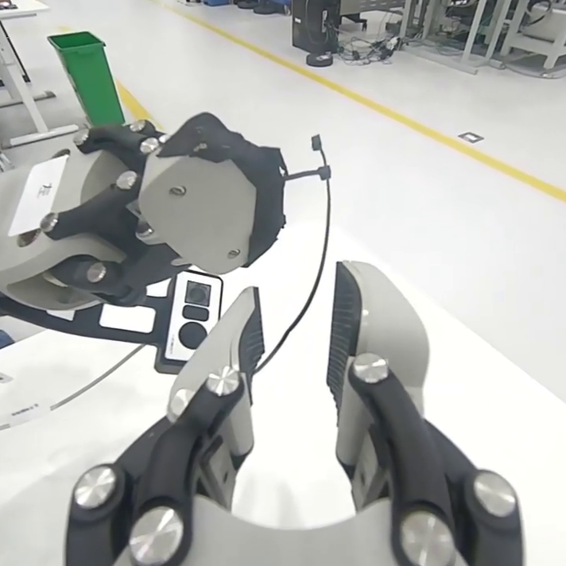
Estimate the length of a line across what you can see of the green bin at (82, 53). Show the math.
True size ≈ 24.3 cm
Edge pixels: (72, 86), (109, 67)
Size in the image = sqrt((109 - 72)^2 + (86 - 67)^2) = 42 px
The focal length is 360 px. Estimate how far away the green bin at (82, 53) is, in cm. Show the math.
Distance = focal length * true size / size in the image = 360 * 24.3 / 42 = 208.3 cm
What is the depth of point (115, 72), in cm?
298.3
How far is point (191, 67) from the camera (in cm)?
313.2
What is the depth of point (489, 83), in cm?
288.7
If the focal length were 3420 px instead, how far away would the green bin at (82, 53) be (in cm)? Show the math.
Distance = focal length * true size / size in the image = 3420 * 24.3 / 42 = 1978.7 cm
